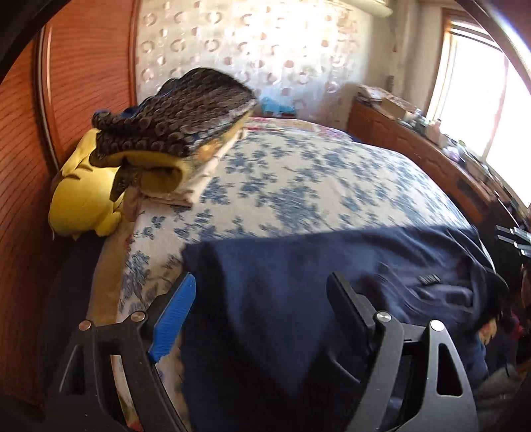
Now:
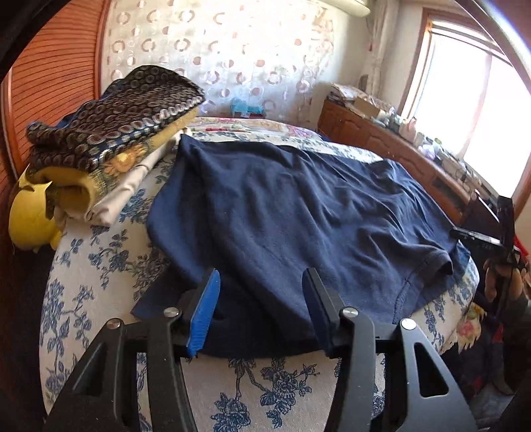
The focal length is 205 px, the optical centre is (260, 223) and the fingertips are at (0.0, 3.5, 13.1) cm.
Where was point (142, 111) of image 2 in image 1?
[214, 110]
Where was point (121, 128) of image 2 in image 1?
[205, 122]
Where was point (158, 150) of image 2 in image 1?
[226, 144]
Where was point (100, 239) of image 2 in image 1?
[183, 216]
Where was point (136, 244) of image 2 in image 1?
[220, 221]
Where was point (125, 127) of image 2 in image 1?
[208, 122]
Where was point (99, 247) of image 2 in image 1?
[184, 223]
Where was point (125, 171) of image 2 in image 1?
[206, 160]
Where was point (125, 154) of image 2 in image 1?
[208, 145]
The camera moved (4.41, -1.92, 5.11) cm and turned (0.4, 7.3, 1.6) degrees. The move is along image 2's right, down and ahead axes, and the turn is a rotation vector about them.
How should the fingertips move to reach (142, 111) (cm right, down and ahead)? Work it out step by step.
Match in image 1: (214, 110)
Lens distortion: too large to triangulate
Estimated depth ≈ 19.6 cm
Right of the camera ≈ -14.6 cm
Down from the camera ≈ -13.8 cm
From the fingertips = (right, down, depth) − fingertips = (-14.6, -13.8, 19.6) − (0.0, 3.5, 13.1) = (-14.6, -17.3, 6.5) cm
Would the fingertips close on that exact spot? no
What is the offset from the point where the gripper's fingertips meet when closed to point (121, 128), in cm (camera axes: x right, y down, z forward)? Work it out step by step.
Match in image 1: (205, 122)
Lens distortion: too large to triangulate
Estimated depth ≈ 15.4 cm
Right of the camera ≈ -13.9 cm
Down from the camera ≈ -9.5 cm
From the fingertips = (right, down, depth) − fingertips = (-13.9, -9.5, 15.4) − (0.0, 3.5, 13.1) = (-13.9, -13.0, 2.3) cm
Would the fingertips close on that exact spot? no
